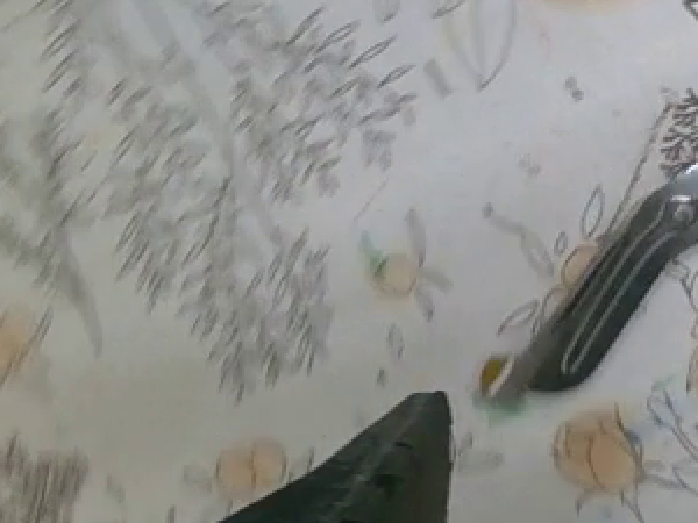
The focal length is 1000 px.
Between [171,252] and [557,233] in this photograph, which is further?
[171,252]

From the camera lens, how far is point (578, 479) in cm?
21.2

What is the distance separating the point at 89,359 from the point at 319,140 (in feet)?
0.236

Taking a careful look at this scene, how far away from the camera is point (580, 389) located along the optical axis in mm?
210

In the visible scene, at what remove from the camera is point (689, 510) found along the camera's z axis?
0.205 metres

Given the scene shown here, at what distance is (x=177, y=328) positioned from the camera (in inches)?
9.24

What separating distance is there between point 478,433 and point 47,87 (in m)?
0.119

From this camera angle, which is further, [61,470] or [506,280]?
[61,470]

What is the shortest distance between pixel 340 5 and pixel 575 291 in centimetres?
7.8

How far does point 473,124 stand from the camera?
0.212m

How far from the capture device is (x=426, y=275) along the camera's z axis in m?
0.217

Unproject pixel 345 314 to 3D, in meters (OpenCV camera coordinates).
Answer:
(0.000, 0.012, 0.223)

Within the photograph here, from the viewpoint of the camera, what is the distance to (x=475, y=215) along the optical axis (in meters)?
0.213

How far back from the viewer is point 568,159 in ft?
0.677

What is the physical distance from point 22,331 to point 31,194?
3.1 cm

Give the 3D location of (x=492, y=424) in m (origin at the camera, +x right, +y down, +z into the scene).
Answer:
(0.031, 0.035, 0.216)

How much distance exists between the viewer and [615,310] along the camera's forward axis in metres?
0.204

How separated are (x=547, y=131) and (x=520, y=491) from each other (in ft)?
0.257

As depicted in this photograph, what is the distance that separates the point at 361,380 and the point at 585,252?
5.6 centimetres

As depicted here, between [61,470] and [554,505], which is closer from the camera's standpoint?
[554,505]

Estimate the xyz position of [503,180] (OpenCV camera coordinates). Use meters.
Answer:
(0.033, -0.017, 0.211)
